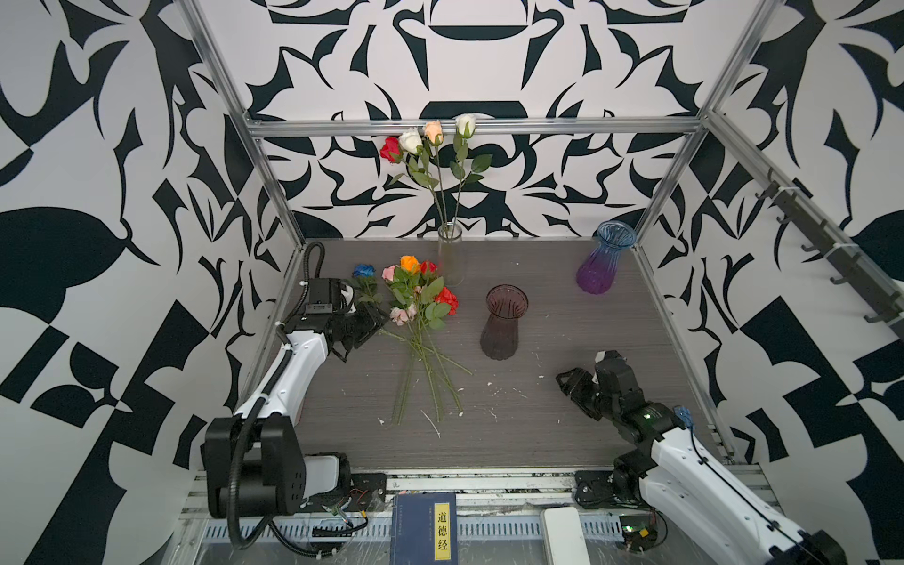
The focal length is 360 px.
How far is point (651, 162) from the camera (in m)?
1.065
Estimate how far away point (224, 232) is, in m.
0.894
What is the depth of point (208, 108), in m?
0.836
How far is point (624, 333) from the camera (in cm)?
101.6
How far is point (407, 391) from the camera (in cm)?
89.5
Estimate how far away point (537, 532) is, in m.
0.711
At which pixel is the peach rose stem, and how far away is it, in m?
(433, 131), 0.888 m
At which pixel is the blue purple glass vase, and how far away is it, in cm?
(613, 236), 101.1 cm
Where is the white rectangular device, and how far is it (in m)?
(563, 534), 0.664 m
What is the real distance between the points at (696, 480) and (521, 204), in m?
0.865
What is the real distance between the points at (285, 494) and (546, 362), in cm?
69.4
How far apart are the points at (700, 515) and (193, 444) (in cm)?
96.6
